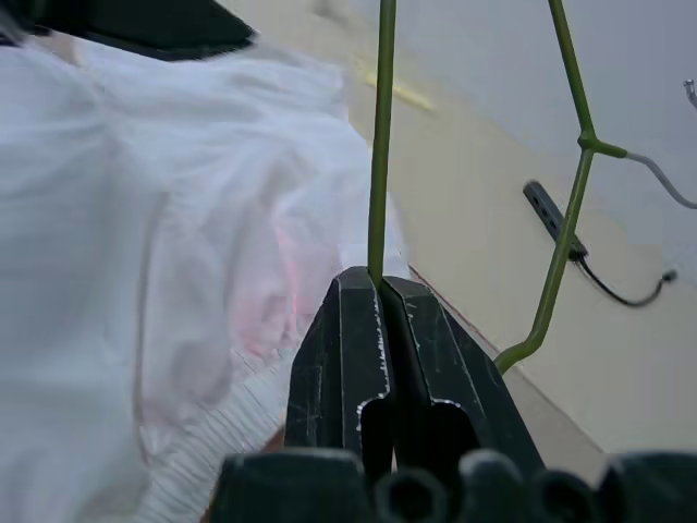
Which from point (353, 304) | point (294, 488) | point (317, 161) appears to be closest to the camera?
point (294, 488)

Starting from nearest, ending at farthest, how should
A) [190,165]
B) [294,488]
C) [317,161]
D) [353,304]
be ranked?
[294,488], [353,304], [190,165], [317,161]

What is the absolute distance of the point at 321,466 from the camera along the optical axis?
5.1 cm

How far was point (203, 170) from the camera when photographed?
0.281 m

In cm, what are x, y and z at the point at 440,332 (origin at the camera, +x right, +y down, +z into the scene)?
(1.6, 1.2, 6.9)

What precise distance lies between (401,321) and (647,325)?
50.4 centimetres

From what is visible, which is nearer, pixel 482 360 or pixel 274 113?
pixel 482 360

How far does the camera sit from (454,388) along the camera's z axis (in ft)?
0.199

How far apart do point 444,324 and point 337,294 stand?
0.019 metres

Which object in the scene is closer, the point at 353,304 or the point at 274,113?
the point at 353,304

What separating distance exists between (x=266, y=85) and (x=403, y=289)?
1.238 ft

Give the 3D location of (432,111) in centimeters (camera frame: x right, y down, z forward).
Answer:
(13.5, -22.5, 64.4)

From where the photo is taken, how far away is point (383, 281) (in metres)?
0.086

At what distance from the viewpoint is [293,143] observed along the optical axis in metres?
0.370

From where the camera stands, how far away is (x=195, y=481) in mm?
162

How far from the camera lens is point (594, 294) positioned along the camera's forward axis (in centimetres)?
45.7

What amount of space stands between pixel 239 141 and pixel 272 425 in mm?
215

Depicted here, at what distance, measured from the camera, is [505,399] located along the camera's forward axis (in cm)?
6.2

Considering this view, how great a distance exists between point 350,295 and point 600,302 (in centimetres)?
46.5

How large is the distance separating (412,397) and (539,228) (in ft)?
1.614

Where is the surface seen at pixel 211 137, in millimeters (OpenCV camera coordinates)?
(-95, -89, 311)

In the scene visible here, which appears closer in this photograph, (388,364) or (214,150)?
(388,364)

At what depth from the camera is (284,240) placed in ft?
0.935
